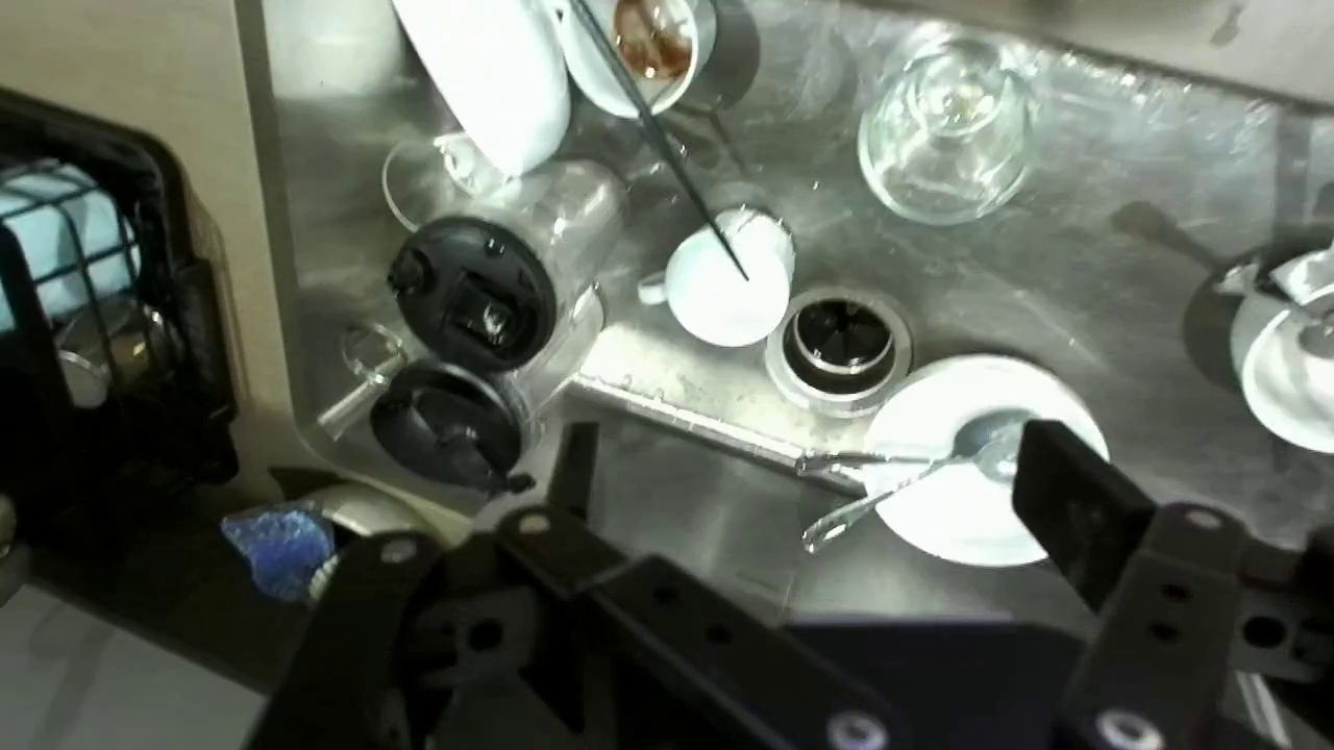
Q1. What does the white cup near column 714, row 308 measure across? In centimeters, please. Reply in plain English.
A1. The width across the white cup near column 714, row 308 works out to 9.0 centimeters.

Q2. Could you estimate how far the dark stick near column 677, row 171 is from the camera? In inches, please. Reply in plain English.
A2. From the lens, the dark stick near column 677, row 171 is about 22.0 inches away.

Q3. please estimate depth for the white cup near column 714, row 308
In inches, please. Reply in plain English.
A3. Along the camera's viewing axis, the white cup near column 714, row 308 is 21.9 inches out.

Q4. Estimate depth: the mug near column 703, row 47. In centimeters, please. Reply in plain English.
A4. Seen from the camera, the mug near column 703, row 47 lies at a depth of 50.4 centimeters.

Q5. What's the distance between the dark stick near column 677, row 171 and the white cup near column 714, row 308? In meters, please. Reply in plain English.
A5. The distance separating the dark stick near column 677, row 171 and the white cup near column 714, row 308 is roughly 0.104 meters.

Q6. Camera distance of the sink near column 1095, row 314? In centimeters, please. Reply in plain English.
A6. The camera sees the sink near column 1095, row 314 at a depth of 54.5 centimeters.

